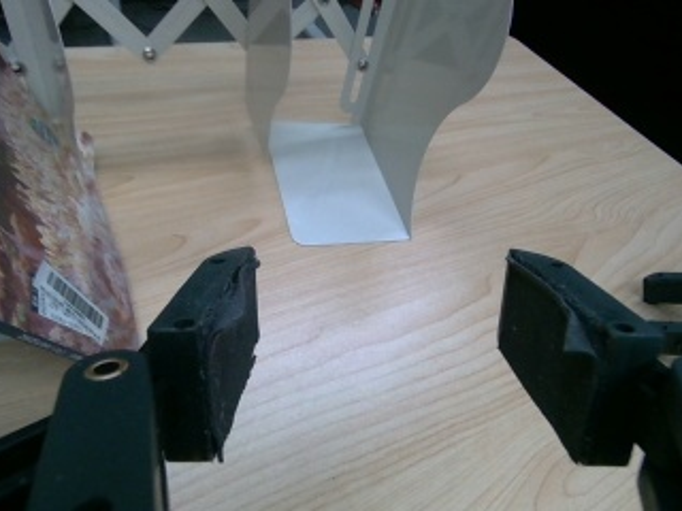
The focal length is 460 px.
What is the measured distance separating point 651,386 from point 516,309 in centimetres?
3.0

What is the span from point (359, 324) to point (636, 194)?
32.6 centimetres

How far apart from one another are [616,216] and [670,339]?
150mm

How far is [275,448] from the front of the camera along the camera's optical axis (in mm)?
219

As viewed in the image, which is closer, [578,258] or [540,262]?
[540,262]

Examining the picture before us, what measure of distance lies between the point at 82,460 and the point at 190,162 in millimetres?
306

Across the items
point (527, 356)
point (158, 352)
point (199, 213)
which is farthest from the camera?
point (199, 213)

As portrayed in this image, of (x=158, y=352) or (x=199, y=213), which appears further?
(x=199, y=213)

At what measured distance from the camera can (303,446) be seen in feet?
0.73

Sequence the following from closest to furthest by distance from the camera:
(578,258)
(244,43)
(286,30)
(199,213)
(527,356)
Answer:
1. (527,356)
2. (286,30)
3. (199,213)
4. (244,43)
5. (578,258)

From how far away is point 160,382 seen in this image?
0.07 m

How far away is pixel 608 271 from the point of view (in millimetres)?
355

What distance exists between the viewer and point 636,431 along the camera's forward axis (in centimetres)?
7.0

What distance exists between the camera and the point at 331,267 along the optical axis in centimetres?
29.8

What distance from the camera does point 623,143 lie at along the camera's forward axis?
0.50 meters

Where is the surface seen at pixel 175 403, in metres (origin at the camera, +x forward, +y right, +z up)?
(0.072, -0.026, -0.023)

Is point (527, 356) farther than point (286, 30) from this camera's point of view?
No

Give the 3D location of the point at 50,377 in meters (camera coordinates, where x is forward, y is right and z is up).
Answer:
(0.217, -0.139, -0.058)

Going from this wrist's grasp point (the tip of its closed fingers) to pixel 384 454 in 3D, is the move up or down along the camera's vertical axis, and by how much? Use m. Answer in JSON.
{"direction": "down", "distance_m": 0.091}

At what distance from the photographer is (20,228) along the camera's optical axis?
0.629ft

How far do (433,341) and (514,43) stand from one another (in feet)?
1.66

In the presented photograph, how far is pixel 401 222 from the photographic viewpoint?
1.108 feet

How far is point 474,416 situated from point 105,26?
1.039 feet

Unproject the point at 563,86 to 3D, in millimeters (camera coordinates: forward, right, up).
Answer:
(559, 268, 204)

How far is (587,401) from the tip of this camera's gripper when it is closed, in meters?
0.05

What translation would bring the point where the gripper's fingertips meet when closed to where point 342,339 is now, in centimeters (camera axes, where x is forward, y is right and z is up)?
(15.2, -0.8, -4.1)

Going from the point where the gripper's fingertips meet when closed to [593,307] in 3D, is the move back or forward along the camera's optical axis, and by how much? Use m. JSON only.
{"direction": "back", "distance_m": 0.038}
